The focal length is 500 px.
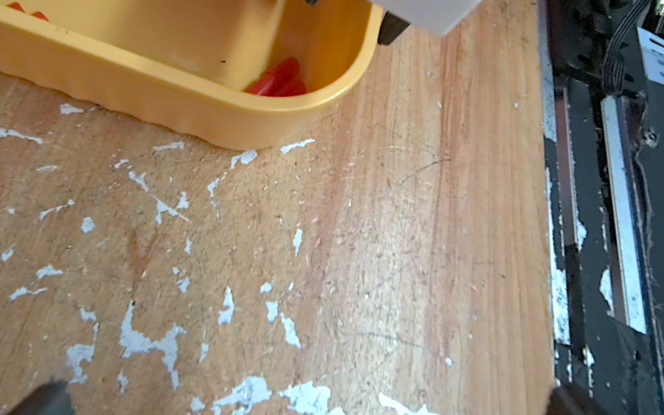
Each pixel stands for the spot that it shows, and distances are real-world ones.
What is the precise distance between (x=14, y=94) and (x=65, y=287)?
0.275 ft

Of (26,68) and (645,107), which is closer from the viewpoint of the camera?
(26,68)

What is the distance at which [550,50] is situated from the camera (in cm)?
34.0

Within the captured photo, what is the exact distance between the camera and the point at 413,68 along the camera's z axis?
29.1cm

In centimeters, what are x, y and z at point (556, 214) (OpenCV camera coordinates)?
(12.8, 0.1, 29.7)

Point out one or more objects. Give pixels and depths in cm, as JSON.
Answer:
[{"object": "box", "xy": [46, 58], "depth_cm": 18.3}]

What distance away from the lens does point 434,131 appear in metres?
0.282

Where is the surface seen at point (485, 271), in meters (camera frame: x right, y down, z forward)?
(0.077, 0.028, 0.266)

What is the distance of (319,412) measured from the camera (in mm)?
218

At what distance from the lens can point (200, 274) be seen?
215 millimetres

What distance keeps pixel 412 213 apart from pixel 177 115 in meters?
0.126

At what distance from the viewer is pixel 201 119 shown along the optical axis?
0.673 ft

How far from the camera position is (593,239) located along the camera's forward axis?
300 millimetres

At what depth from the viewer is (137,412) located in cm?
19.4

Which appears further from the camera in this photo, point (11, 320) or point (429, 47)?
point (429, 47)

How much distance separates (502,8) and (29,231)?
1.015 ft

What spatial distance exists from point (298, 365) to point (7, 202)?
5.30 inches

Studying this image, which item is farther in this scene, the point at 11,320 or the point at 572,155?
the point at 572,155
